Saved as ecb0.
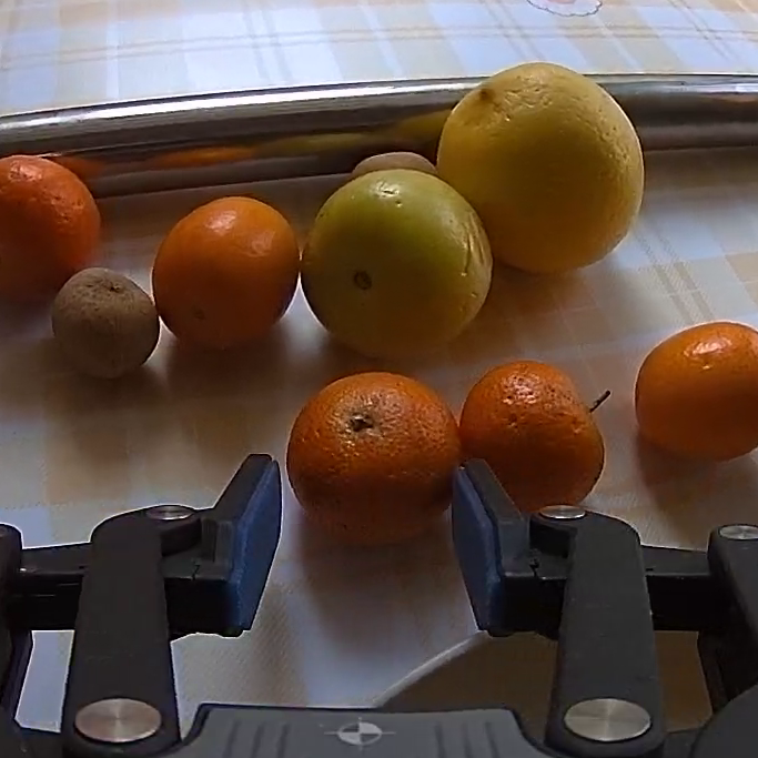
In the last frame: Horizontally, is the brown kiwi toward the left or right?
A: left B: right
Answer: A: left
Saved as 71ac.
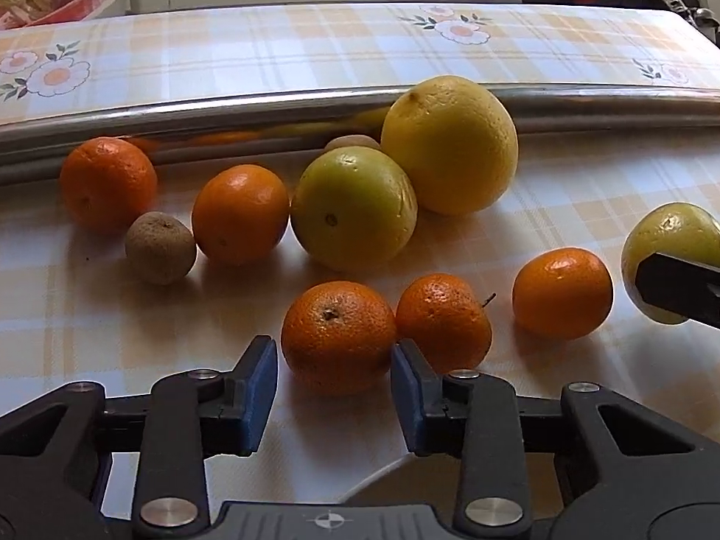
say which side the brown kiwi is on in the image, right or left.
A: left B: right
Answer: A: left
